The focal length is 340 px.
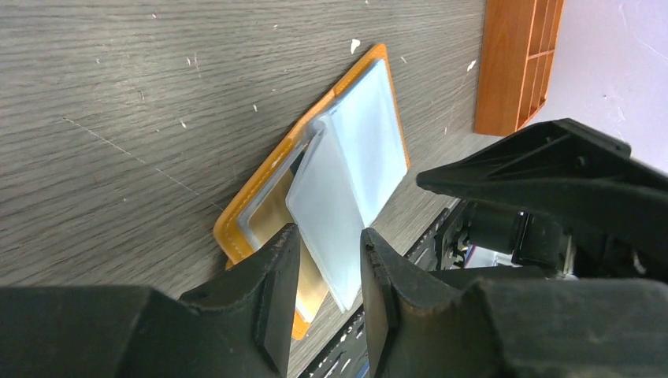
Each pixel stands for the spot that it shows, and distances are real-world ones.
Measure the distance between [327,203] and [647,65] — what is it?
0.611 meters

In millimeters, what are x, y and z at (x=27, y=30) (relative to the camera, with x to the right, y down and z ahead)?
(-78, -41, 86)

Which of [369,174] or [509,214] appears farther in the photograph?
[509,214]

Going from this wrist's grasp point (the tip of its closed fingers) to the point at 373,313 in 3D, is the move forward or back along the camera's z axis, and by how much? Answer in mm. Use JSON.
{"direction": "back", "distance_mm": 59}

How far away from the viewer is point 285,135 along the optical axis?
166mm

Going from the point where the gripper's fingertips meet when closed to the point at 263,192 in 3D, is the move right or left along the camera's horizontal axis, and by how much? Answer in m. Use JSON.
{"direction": "left", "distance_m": 0.029}

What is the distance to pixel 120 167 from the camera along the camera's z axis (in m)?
0.109

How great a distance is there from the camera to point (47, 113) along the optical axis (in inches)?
3.62

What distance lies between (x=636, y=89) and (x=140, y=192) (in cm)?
70.3

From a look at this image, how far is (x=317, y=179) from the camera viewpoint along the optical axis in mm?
179

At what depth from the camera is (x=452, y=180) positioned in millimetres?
180

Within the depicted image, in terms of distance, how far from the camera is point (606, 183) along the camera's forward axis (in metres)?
0.127

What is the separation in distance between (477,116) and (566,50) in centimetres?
29.1

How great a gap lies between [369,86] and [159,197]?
134 mm

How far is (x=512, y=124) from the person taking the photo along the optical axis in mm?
399

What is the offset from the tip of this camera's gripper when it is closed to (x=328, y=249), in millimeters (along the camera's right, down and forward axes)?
(-1, 16, 49)

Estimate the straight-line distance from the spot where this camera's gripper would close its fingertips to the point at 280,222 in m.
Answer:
0.029

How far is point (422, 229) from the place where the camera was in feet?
1.154

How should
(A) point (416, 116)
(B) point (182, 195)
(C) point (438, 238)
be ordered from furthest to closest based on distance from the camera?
(C) point (438, 238)
(A) point (416, 116)
(B) point (182, 195)

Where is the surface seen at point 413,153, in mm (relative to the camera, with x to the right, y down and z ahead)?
(70, -32, 296)

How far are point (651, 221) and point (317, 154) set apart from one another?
0.135m

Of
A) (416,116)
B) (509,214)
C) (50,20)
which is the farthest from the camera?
(509,214)

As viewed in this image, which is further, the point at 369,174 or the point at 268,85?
the point at 369,174

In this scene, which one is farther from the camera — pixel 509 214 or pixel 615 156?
pixel 509 214

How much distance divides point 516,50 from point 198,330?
428mm

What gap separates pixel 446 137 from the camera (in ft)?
1.165

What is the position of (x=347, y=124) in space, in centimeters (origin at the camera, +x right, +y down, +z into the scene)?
(0.8, -3.8, 19.3)
